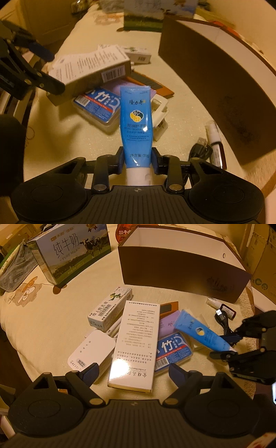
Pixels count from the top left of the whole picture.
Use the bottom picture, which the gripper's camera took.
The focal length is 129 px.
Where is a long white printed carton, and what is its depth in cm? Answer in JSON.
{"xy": [136, 343], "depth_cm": 18.2}
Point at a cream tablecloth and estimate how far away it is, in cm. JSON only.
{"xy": [51, 320], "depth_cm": 30.6}
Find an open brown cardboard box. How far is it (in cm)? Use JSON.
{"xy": [181, 274], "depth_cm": 27.1}
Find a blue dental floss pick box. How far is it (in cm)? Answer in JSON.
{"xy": [172, 350], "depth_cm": 21.1}
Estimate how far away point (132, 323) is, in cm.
19.6
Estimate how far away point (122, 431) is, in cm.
4.1
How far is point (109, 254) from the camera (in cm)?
45.4
